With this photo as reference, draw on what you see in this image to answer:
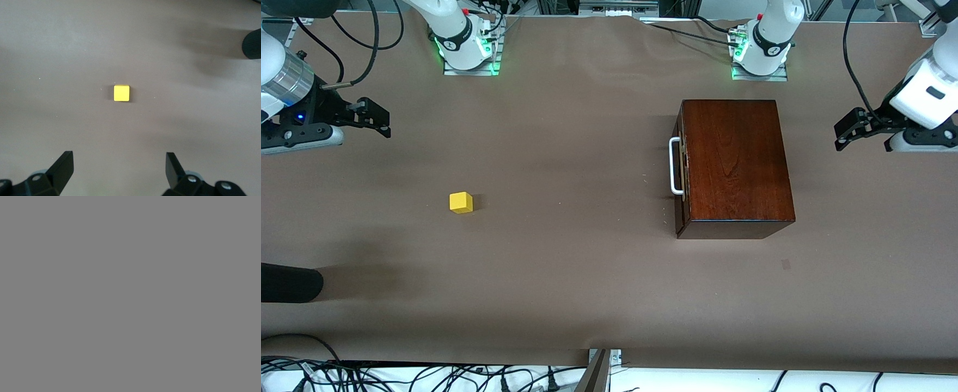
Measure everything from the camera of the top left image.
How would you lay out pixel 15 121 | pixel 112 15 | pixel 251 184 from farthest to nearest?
pixel 251 184, pixel 15 121, pixel 112 15

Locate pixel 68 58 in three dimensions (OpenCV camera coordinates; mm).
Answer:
(-219, -138, 543)

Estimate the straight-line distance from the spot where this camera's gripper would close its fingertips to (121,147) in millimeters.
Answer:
454

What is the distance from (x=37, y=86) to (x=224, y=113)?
68.6 centimetres

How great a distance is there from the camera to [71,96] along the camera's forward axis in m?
0.57

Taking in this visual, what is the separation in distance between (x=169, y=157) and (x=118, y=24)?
49.3cm

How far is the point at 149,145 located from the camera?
0.60 m

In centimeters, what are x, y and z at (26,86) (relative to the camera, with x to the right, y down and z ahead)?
(-37.5, -4.2, 55.9)

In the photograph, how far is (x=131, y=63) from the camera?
547 mm

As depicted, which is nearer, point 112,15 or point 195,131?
point 112,15

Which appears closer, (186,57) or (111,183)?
(186,57)

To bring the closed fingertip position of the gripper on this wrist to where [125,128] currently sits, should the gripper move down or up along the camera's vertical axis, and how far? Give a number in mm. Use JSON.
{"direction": "down", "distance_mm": 51}

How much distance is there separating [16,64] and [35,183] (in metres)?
0.59

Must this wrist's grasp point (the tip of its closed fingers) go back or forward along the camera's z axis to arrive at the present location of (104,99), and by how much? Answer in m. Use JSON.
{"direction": "forward", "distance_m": 0.404}

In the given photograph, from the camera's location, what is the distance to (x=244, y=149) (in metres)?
0.60

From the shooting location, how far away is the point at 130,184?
626 millimetres

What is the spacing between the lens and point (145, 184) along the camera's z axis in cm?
62.7

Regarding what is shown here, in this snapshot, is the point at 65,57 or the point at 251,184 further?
the point at 251,184

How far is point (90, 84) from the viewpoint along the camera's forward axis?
0.56 meters

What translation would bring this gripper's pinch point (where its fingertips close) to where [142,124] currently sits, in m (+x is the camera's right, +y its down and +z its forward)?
(0.051, 0.034, 0.420)

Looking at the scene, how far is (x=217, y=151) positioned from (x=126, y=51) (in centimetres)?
51.0

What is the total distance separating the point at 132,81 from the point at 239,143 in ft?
1.55

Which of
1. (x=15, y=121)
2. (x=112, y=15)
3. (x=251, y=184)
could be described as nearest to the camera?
(x=112, y=15)

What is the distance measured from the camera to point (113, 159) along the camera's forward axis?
60.7 cm

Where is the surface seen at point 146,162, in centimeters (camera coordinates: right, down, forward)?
(5.8, 24.7, 61.0)

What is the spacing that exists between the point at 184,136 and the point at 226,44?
357 millimetres

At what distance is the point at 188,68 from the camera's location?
0.55 m
